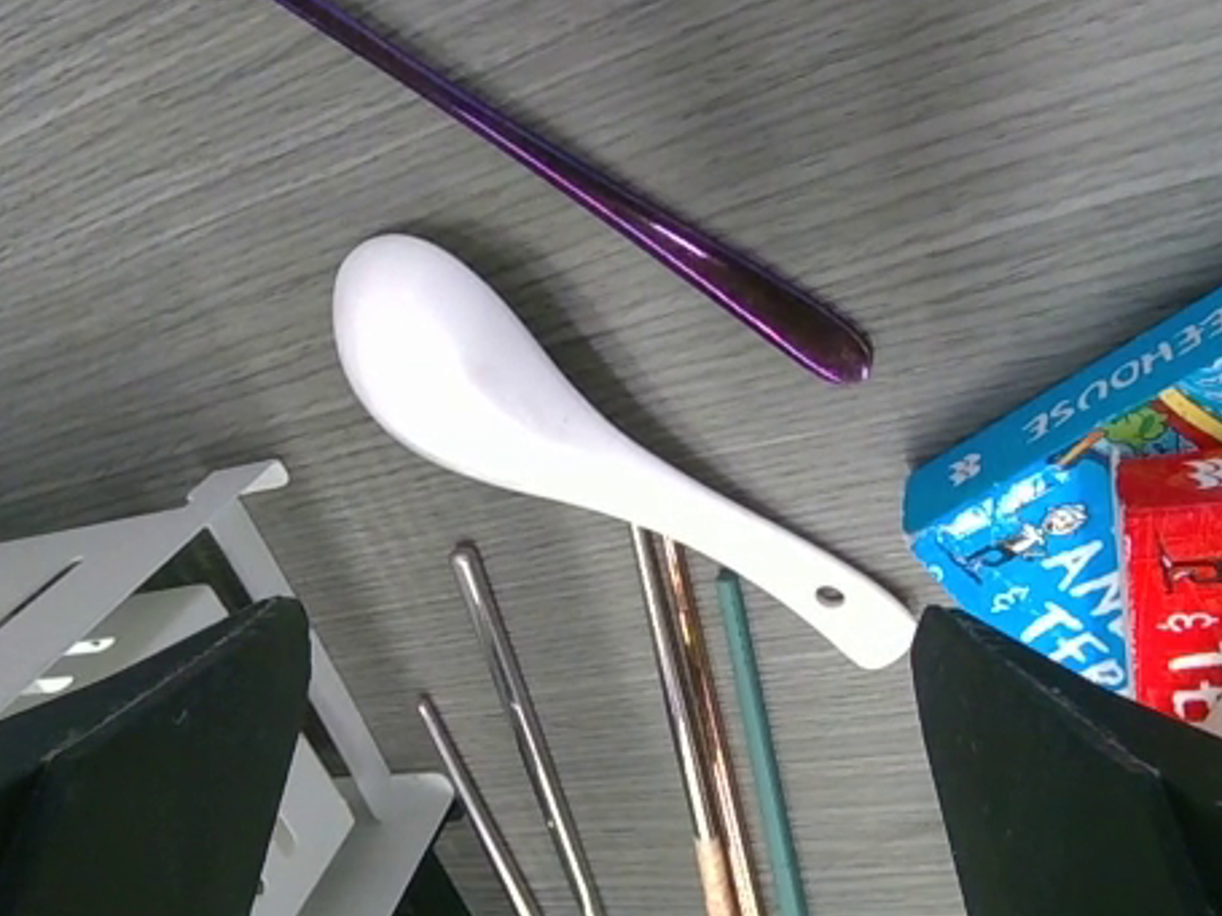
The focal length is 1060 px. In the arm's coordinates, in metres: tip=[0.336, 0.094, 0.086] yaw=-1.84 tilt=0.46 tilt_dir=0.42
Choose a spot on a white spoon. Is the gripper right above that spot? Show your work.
White spoon: at (449, 374)
Going straight down, the gripper lands at: (719, 416)
Error right in the image ≈ -0.048 m
Error up in the image ≈ 0.011 m
Image right, in the arm's axes = (cos(yaw), sin(yaw)) = (cos(-1.84), sin(-1.84)) = (-0.266, -0.964)
Image up, in the arm's axes = (-sin(yaw), cos(yaw)) = (0.964, -0.266)
Move = error right × image right + error up × image up = -0.048 × (-0.266, -0.964) + 0.011 × (0.964, -0.266) = (0.023, 0.043) m
Goal = tip + move = (0.336, 0.094) + (0.023, 0.043) = (0.359, 0.137) m
Distance to move = √(0.023² + 0.043²) = 0.049 m
Lined up (within 0.02 m)? 0.049 ≥ 0.02, so no
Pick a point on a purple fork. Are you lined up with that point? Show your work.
Purple fork: at (742, 288)
Going straight down, the gripper lands at: (719, 416)
Error right in the image ≈ 0.004 m
Error up in the image ≈ 0.028 m
Image right, in the arm's axes = (cos(yaw), sin(yaw)) = (cos(-1.84), sin(-1.84)) = (-0.266, -0.964)
Image up, in the arm's axes = (-sin(yaw), cos(yaw)) = (0.964, -0.266)
Move = error right × image right + error up × image up = 0.004 × (-0.266, -0.964) + 0.028 × (0.964, -0.266) = (0.026, -0.011) m
Goal = tip + move = (0.336, 0.094) + (0.026, -0.011) = (0.362, 0.083) m
Distance to move = √(0.026² + (-0.011)²) = 0.028 m
Lined up (within 0.02 m)? 0.028 ≥ 0.02, so no
